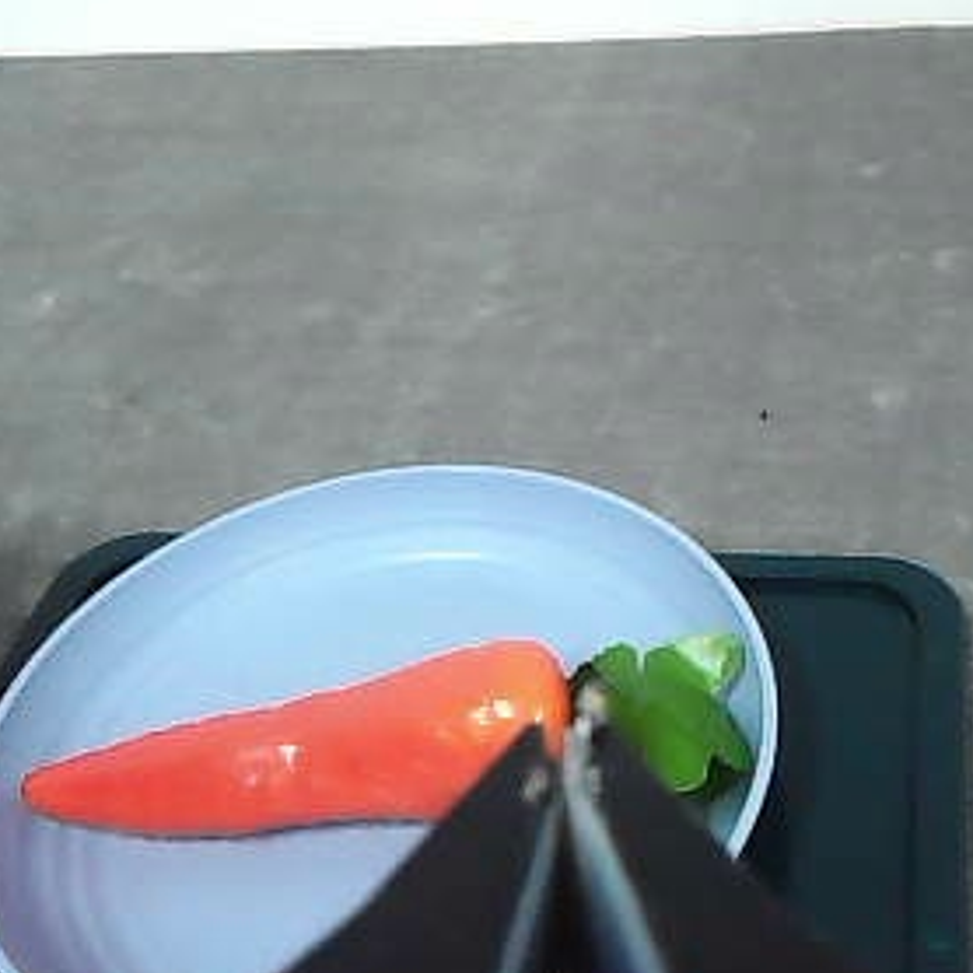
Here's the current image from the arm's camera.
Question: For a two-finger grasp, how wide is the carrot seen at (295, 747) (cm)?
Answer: 3.0

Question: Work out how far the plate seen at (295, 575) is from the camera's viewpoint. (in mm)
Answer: 459

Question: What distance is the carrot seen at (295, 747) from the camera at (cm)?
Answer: 38.1

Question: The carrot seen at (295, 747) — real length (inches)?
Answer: 4.9

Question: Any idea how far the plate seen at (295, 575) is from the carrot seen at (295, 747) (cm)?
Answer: 8.7

